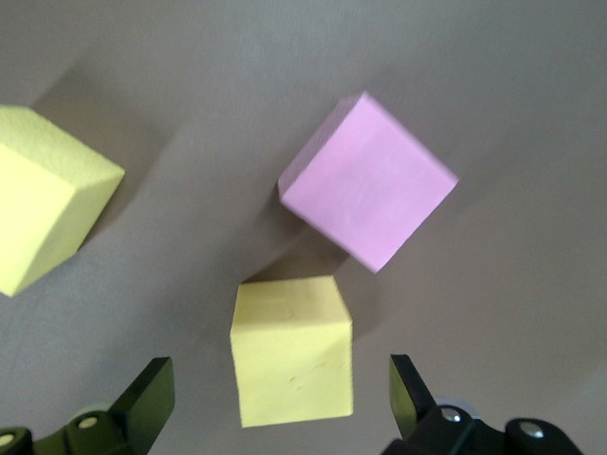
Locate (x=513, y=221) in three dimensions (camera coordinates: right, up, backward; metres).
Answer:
(0.140, 0.005, -0.246)

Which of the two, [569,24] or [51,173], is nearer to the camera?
[51,173]

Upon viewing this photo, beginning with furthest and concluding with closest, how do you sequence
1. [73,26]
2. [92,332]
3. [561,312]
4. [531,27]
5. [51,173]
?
1. [561,312]
2. [92,332]
3. [531,27]
4. [73,26]
5. [51,173]

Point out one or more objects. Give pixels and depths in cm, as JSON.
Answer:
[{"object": "yellow block", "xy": [291, 351], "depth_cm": 18.7}]

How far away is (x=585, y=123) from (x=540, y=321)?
0.465 ft

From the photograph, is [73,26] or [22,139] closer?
[22,139]

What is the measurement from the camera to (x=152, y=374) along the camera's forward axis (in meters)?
0.131

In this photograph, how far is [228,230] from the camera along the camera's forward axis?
0.748 ft

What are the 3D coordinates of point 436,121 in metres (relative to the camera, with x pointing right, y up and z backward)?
(0.080, 0.065, -0.223)

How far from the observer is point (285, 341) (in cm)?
18.5

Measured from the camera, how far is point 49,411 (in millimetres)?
250

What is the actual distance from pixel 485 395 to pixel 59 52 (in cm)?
36.3

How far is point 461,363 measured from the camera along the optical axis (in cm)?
27.3

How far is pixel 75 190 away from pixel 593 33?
0.970 ft

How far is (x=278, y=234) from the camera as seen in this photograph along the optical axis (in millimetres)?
232

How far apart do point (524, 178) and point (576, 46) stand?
0.267 feet

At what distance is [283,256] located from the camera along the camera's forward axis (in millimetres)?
236

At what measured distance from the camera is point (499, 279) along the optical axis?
25.7cm
